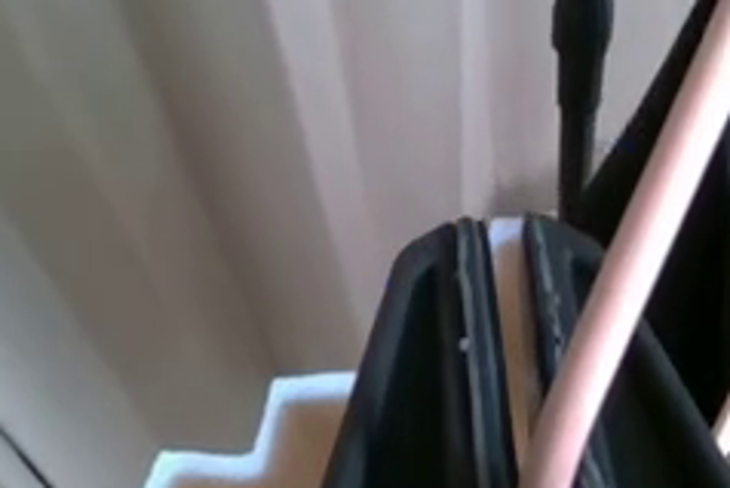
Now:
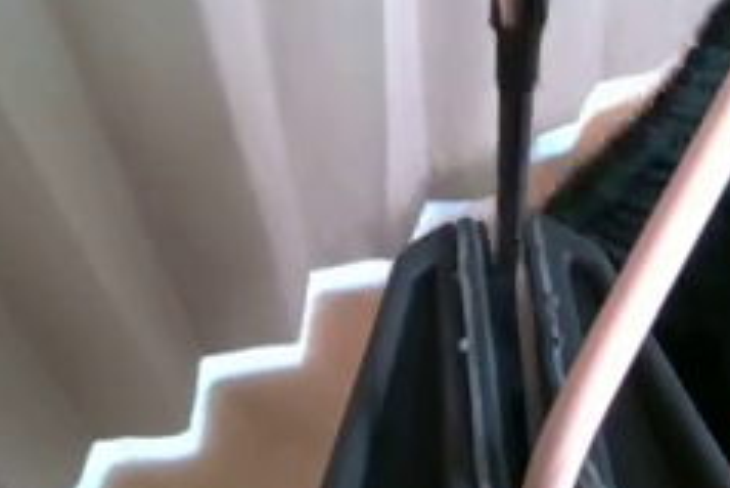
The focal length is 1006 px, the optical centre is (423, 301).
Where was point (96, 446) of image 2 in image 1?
[161, 457]
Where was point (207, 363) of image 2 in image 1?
[277, 385]
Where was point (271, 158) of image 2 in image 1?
[336, 172]
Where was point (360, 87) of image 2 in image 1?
[427, 102]
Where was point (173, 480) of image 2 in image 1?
out of view
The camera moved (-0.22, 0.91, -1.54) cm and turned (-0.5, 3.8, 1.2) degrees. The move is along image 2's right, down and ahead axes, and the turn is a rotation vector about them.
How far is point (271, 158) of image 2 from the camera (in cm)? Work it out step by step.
Match in image 1: (336, 172)
Lens distortion: small
With the camera's turn undone = (336, 172) rotated by (0.5, -3.8, -1.2) degrees = (265, 165)
Parallax in y = 165 - 158 = 7 px, too small to triangulate
Estimated depth ≈ 105.6 cm
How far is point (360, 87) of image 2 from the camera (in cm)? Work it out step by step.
Match in image 1: (427, 102)
Lens distortion: small
With the camera's turn undone = (427, 102) rotated by (0.5, -3.8, -1.2) degrees = (356, 93)
Parallax in y = 93 - 87 = 6 px, too small to triangulate
Estimated depth ≈ 107.0 cm
